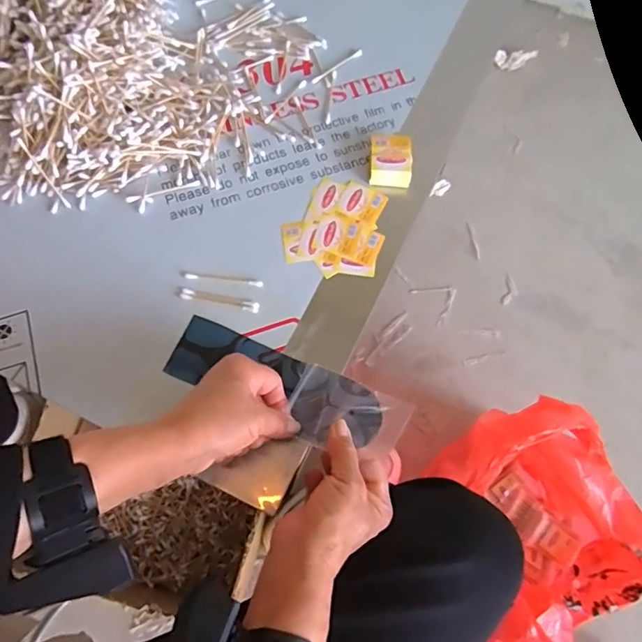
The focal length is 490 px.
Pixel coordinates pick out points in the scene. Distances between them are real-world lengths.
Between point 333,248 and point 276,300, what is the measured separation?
7.7 centimetres

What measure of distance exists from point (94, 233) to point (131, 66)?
0.547 ft

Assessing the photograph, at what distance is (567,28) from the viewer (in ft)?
3.890

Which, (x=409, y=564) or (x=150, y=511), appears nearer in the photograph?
(x=409, y=564)

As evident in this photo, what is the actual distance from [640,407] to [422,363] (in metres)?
0.408

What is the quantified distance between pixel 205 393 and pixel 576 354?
0.795 metres

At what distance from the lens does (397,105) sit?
0.541m

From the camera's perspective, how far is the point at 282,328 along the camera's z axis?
17.91 inches

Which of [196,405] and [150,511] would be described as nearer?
[196,405]

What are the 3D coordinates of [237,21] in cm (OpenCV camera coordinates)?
(-9.7, -34.8, 57.4)

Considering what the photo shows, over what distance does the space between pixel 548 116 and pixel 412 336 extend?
60.9 centimetres

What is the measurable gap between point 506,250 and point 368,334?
1.184 ft

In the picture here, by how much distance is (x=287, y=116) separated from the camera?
53.6cm

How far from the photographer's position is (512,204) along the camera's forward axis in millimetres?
1055

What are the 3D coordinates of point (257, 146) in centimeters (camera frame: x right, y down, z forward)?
(-6.7, -18.5, 52.1)

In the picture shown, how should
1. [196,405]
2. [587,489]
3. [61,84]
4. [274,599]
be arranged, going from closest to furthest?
[274,599], [196,405], [61,84], [587,489]

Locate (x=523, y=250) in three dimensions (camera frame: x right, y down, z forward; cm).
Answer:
(42.3, -14.8, 103.3)

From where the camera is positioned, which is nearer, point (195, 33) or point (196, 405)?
point (196, 405)

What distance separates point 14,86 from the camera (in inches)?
18.97

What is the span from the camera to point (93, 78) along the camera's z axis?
18.44 inches

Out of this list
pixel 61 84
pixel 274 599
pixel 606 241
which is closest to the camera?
pixel 274 599

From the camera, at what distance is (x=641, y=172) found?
105.1cm

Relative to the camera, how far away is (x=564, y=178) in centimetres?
105.5
